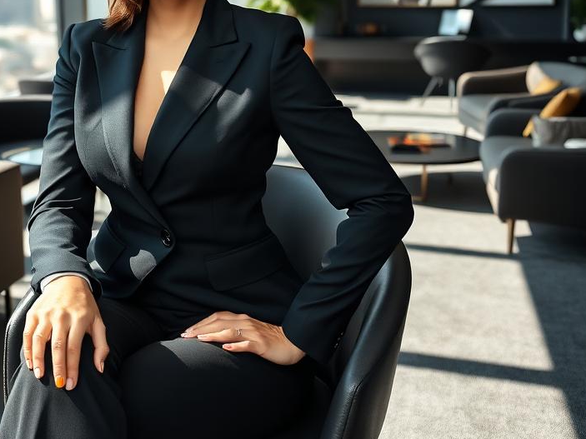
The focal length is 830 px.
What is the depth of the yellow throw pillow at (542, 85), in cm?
571.5
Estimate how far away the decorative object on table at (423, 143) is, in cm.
506.2
